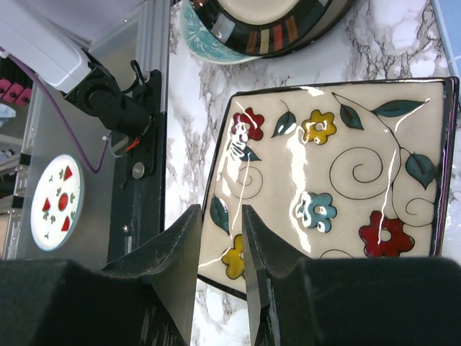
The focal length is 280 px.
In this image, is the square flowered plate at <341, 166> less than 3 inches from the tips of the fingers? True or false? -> false
